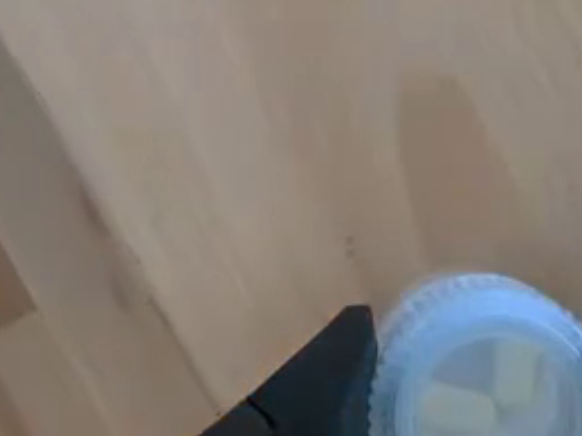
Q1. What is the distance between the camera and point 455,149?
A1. 6.0in

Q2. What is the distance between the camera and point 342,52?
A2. 6.2in

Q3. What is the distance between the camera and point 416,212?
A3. 6.1in

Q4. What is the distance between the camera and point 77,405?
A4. 13.0in

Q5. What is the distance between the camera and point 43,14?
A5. 6.6in

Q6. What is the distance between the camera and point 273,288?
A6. 6.4in

